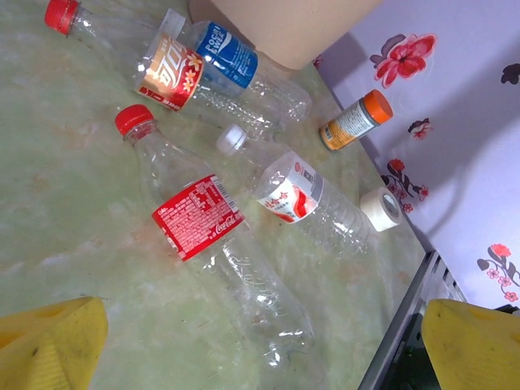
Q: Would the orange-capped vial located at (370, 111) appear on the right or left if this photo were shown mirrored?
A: left
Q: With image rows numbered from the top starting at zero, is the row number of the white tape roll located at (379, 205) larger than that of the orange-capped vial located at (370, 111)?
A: yes
